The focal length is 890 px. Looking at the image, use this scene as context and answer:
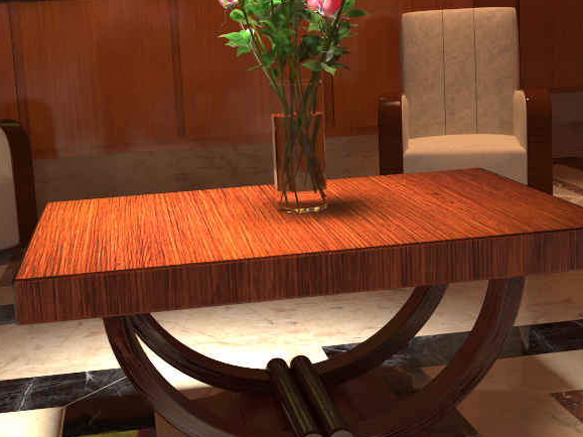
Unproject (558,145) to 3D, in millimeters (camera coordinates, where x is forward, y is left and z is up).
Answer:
(6228, -1834, 507)

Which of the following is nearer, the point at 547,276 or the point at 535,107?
the point at 547,276

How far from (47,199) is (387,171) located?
181cm

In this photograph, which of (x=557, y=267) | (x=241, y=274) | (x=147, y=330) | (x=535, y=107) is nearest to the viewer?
(x=241, y=274)

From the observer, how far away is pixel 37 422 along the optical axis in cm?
225

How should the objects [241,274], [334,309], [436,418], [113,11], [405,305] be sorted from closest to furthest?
[241,274] → [436,418] → [405,305] → [334,309] → [113,11]

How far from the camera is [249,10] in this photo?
6.16 ft

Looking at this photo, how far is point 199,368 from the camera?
219 centimetres

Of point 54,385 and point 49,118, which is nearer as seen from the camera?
point 54,385

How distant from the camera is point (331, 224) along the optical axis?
6.15 ft

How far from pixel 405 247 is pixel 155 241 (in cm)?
50

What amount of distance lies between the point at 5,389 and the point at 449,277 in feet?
4.48

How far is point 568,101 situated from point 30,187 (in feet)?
16.3

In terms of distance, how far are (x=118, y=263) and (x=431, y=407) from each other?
742 mm

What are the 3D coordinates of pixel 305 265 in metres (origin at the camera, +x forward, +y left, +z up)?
(1.66, -0.03, -0.09)

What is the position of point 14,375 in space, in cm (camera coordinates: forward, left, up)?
(256, 79, -45)

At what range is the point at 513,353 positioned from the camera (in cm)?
257

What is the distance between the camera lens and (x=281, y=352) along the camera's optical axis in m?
2.65

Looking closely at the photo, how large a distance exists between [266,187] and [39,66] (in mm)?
2532

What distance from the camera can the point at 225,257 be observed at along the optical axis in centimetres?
165

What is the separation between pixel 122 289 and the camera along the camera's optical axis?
63.0 inches

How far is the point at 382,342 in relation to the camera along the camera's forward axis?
2.27 meters

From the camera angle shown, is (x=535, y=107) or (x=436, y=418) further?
(x=535, y=107)
